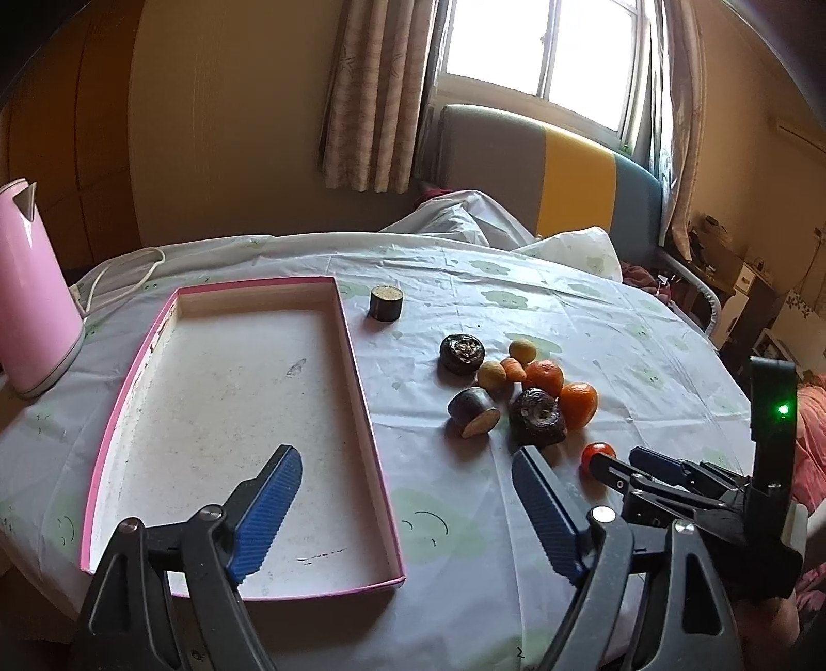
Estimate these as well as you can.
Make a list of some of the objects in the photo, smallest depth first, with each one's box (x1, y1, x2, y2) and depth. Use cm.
- dark eggplant piece: [448, 387, 501, 438]; 22.0 cm
- dark eggplant piece: [509, 388, 567, 448]; 22.5 cm
- white shallow box: [81, 277, 405, 600]; 23.9 cm
- small brown potato: [477, 360, 506, 392]; 26.6 cm
- dark eggplant piece: [439, 334, 485, 376]; 27.9 cm
- small brown potato: [509, 338, 537, 366]; 30.3 cm
- dark eggplant piece: [368, 285, 404, 322]; 32.3 cm
- upholstered headboard: [436, 105, 661, 265]; 96.7 cm

